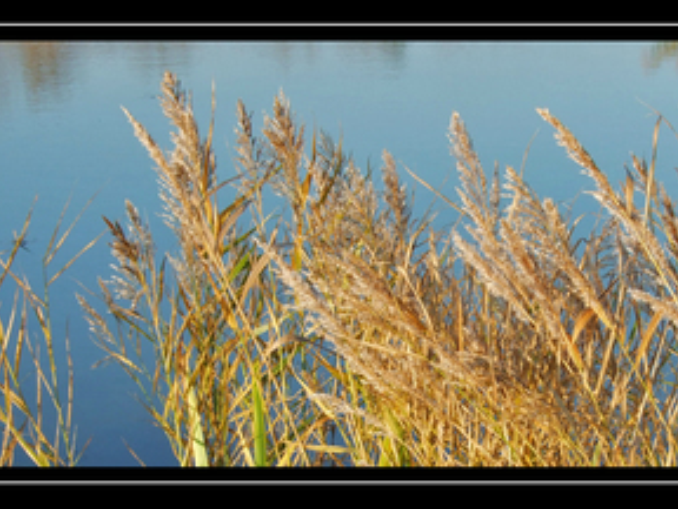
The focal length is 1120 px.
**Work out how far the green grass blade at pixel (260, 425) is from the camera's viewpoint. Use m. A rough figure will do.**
2.49

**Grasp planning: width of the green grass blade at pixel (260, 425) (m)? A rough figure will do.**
0.02

